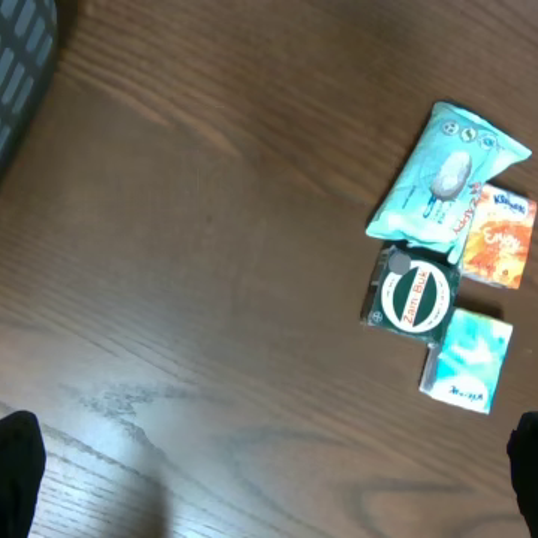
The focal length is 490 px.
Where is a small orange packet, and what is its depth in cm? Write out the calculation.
Position in the image: (502, 223)
Edge pixels: (487, 283), (511, 194)
Apparent size = √((511 - 487)² + (283 - 194)²) = 92 px
True size ≈ 7.3 cm
Depth = focal length · true size / apparent size = 490 · 7.3 / 92 = 38.9 cm
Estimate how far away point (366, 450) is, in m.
0.400
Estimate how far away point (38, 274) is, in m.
0.369
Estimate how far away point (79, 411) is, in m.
0.372
